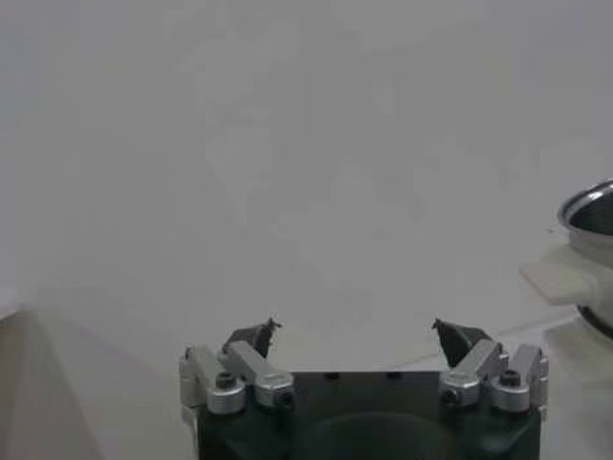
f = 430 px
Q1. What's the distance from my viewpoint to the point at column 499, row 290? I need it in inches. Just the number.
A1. 24

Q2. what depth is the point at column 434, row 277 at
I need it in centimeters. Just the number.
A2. 62

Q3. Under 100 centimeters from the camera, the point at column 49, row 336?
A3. Yes

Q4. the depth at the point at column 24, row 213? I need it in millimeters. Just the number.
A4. 610

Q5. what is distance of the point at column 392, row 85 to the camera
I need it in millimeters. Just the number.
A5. 567

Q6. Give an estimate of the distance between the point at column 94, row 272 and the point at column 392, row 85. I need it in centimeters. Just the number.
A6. 49

